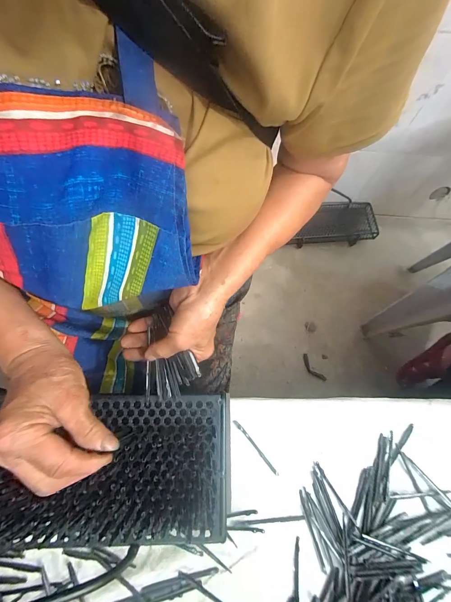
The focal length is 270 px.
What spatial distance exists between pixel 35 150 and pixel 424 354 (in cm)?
113.7

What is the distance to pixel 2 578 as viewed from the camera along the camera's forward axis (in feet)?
1.04

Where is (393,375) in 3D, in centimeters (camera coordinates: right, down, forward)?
(56.9, 25.2, 90.5)

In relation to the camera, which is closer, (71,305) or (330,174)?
(71,305)

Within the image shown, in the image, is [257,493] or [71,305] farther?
[257,493]

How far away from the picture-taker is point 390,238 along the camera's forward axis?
1218 mm

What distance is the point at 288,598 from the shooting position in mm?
323

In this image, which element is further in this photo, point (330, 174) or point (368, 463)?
point (368, 463)

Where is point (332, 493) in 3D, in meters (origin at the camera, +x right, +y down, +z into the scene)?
(0.142, 0.256, 0.357)

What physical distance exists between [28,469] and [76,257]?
0.525 feet

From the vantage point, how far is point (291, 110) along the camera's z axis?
179 millimetres

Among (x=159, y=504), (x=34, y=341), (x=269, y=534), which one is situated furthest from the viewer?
(x=269, y=534)

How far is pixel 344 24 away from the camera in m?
0.14

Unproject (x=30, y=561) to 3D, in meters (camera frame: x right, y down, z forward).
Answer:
(-0.234, 0.312, 0.322)

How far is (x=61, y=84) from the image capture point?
0.14 meters

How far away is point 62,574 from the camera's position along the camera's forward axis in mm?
320

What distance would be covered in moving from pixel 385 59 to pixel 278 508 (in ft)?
1.52

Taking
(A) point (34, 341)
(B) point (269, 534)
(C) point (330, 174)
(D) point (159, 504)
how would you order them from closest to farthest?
(A) point (34, 341) → (D) point (159, 504) → (C) point (330, 174) → (B) point (269, 534)

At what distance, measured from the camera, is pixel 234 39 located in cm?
13.5

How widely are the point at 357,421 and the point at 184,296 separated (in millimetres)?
315

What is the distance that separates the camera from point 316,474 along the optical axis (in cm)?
36.4

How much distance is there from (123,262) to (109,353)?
0.869 ft

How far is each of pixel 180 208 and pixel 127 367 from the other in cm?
32.2
